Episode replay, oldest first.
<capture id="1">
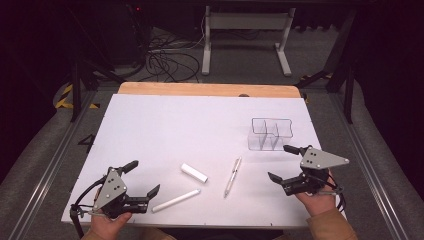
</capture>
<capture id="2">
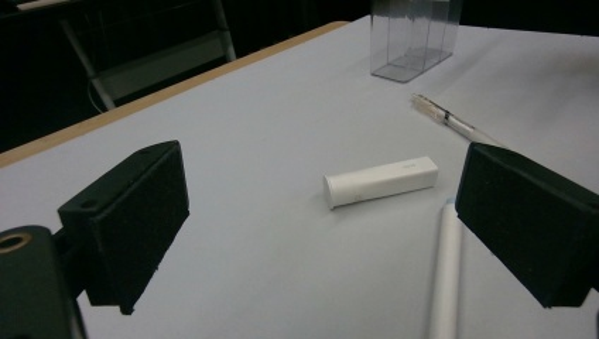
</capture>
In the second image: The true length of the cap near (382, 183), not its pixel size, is 9 cm.
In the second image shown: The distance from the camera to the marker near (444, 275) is 18 cm.
